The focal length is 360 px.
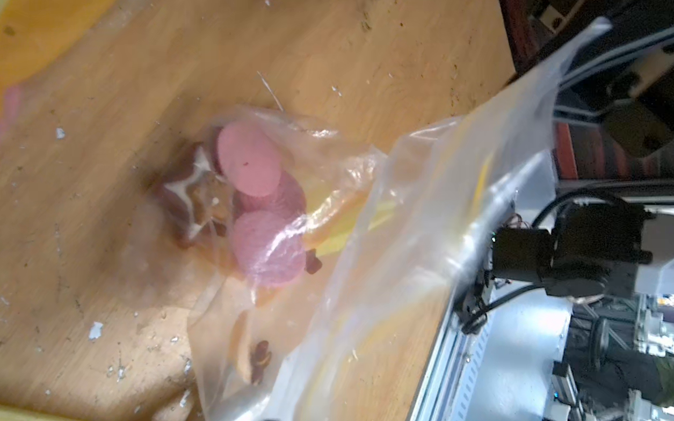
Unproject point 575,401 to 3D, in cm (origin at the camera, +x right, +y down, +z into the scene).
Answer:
(53.9, 41.6, 90.0)

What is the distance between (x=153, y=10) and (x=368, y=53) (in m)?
0.179

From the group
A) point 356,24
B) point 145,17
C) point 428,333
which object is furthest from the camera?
point 428,333

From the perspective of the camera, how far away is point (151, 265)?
0.554 ft

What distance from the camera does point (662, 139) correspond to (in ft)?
0.650

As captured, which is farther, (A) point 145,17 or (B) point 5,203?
(A) point 145,17

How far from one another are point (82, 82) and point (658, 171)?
87.7cm

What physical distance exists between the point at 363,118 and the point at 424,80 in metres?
0.112

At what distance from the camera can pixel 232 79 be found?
206 millimetres

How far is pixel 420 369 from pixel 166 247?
0.313 meters

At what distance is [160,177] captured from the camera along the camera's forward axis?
0.567 ft

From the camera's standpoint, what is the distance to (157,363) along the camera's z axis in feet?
0.562

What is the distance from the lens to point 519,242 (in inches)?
18.34

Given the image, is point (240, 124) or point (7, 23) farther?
point (240, 124)

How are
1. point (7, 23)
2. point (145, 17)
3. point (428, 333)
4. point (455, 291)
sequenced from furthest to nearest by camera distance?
point (455, 291), point (428, 333), point (145, 17), point (7, 23)

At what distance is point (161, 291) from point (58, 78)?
10.1 centimetres

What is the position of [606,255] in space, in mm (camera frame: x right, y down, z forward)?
(261, 43, 400)

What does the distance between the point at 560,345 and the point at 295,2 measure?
0.939 m

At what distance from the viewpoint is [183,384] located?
0.183 metres

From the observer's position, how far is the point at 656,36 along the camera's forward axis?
159mm

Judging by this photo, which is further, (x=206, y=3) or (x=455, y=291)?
(x=455, y=291)

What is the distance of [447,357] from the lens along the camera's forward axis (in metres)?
0.437

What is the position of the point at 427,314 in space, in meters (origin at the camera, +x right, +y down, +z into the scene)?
(0.094, 0.107, 0.403)
